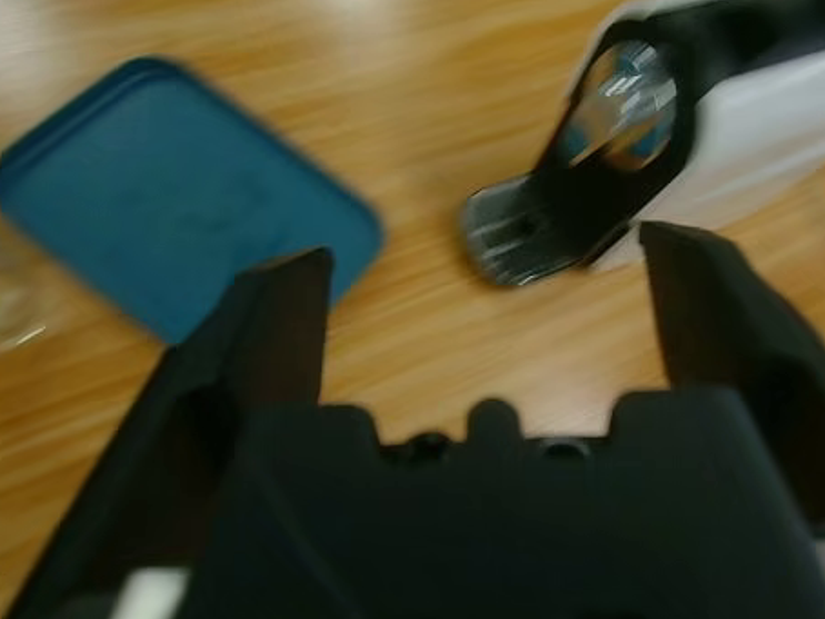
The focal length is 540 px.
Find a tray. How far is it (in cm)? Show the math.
Location: (178, 193)
Edges: (115, 304), (253, 120)
Span in pixels = √((253 - 115)² + (304 - 120)²) = 230 px
Real span ≈ 16.9 cm
Distance = focal length × real span / span in pixels = 540 × 16.9 / 230 = 39.7 cm
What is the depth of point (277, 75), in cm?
44.1
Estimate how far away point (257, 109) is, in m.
0.428
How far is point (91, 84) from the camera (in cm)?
39.1
